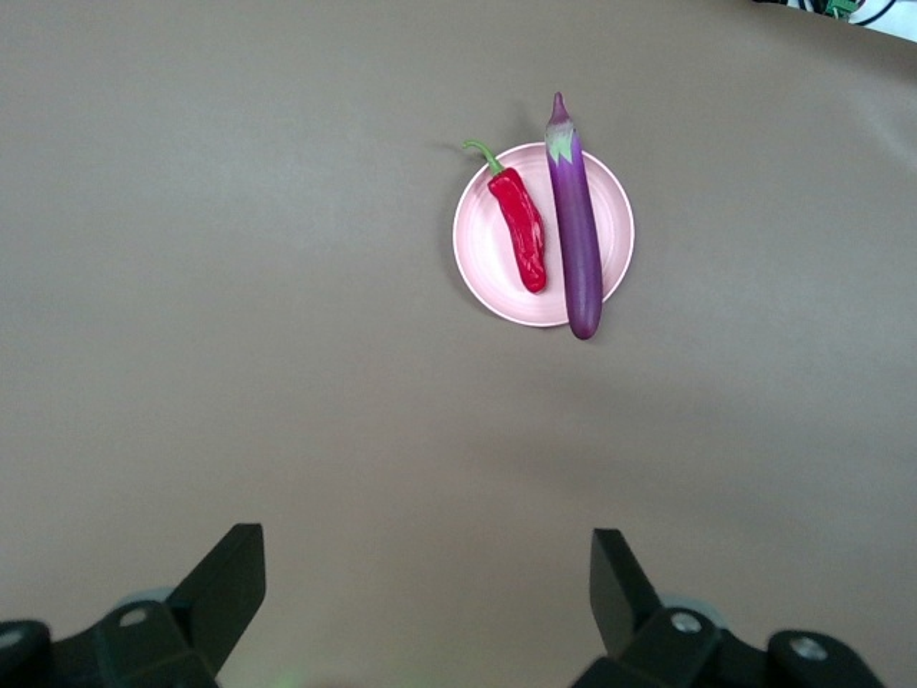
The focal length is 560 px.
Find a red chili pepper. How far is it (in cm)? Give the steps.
Location: (520, 214)
Edge pixels: (486, 146), (545, 281)
Apparent size = √((545 − 486)² + (281 − 146)²) = 147 px
Actual size ≈ 15.8 cm
Distance from the camera = focal length × actual size / apparent size = 560 × 15.8 / 147 = 60.2 cm
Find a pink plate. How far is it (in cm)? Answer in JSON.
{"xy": [482, 244], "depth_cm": 62.4}
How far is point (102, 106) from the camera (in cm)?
60.8
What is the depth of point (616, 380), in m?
0.65
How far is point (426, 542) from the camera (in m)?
0.68
